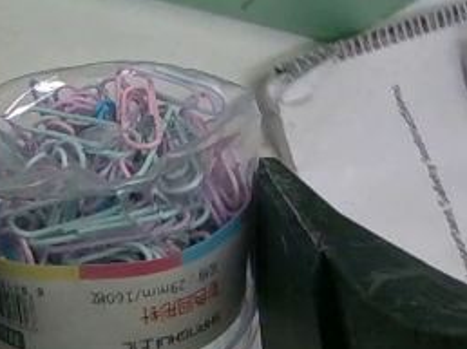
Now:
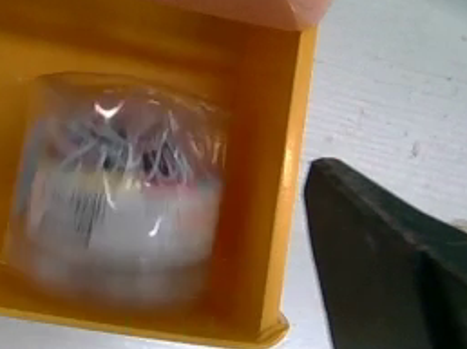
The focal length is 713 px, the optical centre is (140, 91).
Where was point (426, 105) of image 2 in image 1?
out of view
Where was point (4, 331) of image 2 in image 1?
out of view
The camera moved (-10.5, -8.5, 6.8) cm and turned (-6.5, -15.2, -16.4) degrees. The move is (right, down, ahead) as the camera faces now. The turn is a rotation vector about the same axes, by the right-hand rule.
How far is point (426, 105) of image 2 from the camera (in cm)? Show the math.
In image 1: out of view, so can't triangulate
Depth ≈ 36.1 cm
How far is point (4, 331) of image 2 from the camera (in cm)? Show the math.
In image 1: out of view, so can't triangulate
Depth ≈ 34.0 cm
